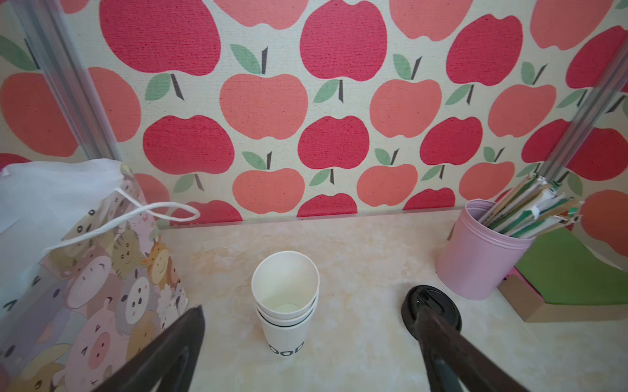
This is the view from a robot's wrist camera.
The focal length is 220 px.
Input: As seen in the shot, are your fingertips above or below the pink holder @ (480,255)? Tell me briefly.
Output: In the shot, the fingertips are below the pink holder @ (480,255).
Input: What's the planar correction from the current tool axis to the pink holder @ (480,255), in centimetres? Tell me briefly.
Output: Go 30.2 centimeters to the right and 18.0 centimeters down.
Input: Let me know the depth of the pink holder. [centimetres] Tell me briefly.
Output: Depth: 38.7 centimeters.
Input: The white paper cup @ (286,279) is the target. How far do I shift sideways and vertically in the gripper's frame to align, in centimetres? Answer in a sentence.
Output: It's 3.4 centimeters to the left and 16.5 centimeters down in the gripper's frame.
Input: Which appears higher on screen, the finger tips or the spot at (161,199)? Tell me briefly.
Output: The spot at (161,199) is higher in the frame.
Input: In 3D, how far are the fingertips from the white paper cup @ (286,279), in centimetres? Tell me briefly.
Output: The white paper cup @ (286,279) is 24.0 centimeters away.
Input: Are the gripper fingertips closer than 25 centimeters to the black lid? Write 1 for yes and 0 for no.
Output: 0
